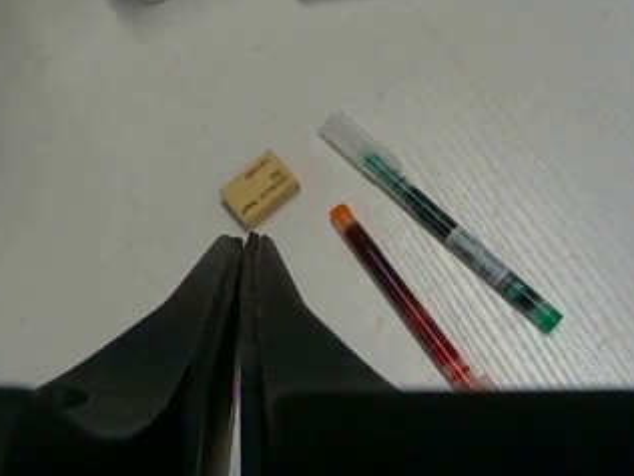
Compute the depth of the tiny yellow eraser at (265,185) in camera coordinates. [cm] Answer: 37.4
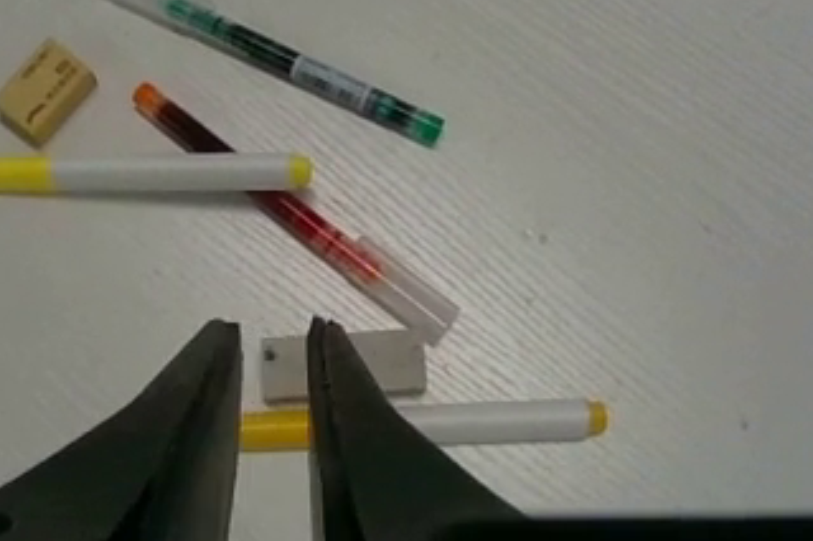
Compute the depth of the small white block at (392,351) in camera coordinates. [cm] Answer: 33.2
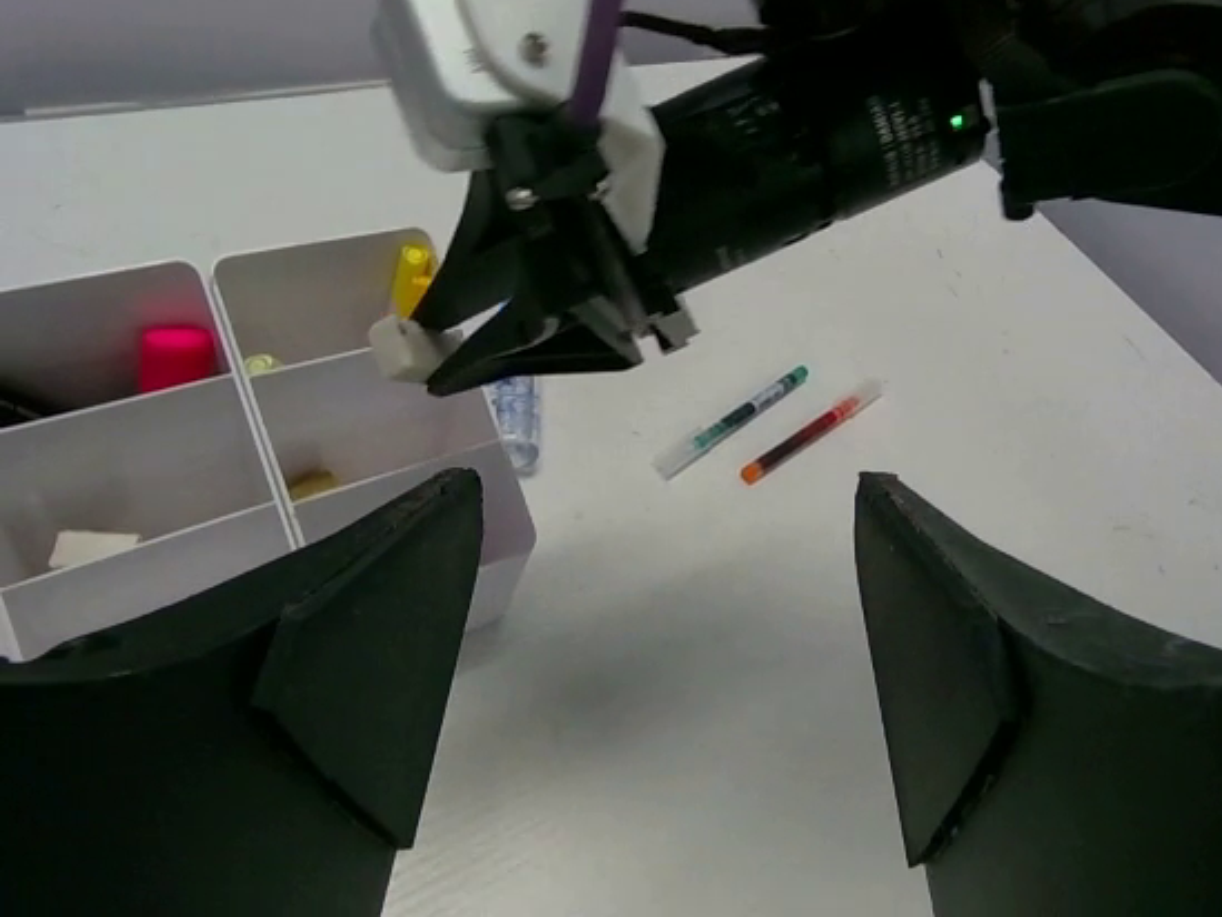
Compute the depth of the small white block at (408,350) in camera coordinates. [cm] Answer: 30.4
